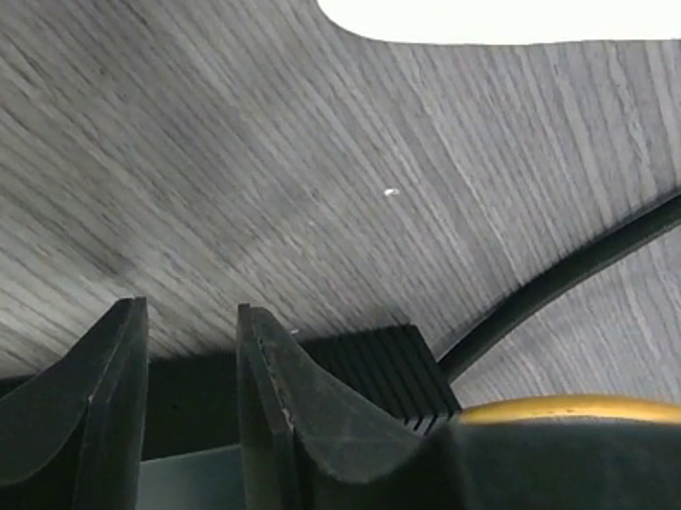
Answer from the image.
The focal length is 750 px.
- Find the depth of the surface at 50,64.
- Close to 11.1 centimetres.
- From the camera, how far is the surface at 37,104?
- 11.5 centimetres or so.
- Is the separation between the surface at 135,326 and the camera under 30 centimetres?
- Yep
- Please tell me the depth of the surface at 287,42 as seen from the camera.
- It's roughly 12.7 centimetres from the lens.
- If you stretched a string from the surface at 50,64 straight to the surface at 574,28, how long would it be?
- approx 9.9 centimetres
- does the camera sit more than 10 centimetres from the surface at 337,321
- Yep
